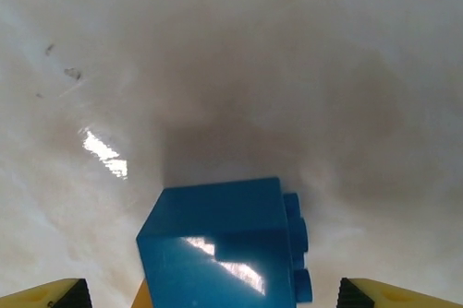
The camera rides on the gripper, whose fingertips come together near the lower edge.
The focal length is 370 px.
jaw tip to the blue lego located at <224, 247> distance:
0.6 inches.
